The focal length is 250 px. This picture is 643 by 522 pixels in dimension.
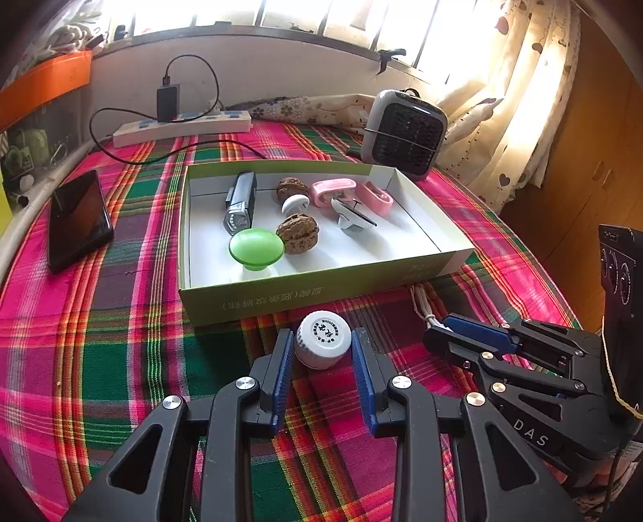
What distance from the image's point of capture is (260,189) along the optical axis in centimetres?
23.6

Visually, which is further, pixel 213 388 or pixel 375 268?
pixel 375 268

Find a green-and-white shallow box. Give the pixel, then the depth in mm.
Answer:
(306, 298), 151 mm

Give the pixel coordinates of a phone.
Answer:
(75, 217)

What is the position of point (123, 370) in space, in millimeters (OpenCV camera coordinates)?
(-114, 56, 100)

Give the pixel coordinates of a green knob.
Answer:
(256,249)

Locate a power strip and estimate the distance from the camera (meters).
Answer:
(181, 128), 0.311 meters

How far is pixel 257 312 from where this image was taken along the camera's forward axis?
14.3cm

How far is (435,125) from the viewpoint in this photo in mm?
285

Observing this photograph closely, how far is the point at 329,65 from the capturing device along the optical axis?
412mm

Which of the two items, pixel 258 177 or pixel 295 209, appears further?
pixel 258 177

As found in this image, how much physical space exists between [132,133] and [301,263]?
1.261ft

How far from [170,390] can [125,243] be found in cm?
13.0

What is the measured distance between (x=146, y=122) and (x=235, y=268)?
38.4 cm

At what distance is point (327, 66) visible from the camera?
413 millimetres

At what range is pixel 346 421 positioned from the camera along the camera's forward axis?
0.117 m

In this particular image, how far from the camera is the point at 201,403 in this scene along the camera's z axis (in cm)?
6.8

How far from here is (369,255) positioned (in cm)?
21.0

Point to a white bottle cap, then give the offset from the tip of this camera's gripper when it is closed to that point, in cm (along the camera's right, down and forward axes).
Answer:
(324, 339), offset (0.1, -0.3, -1.4)

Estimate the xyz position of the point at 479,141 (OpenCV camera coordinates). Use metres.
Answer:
(0.520, -0.432, 0.608)

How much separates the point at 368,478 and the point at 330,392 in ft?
0.184
